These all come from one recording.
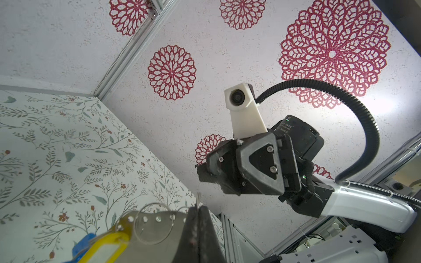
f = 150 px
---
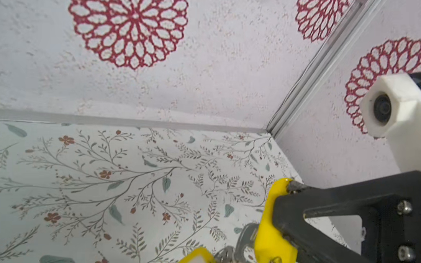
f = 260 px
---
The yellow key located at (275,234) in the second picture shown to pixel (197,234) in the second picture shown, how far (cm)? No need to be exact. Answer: 29 cm
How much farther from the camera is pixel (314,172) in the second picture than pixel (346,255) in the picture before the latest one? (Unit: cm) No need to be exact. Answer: 38 cm
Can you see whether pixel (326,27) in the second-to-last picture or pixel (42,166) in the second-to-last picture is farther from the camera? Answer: pixel (326,27) in the second-to-last picture
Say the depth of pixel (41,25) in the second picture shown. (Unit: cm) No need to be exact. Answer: 40 cm
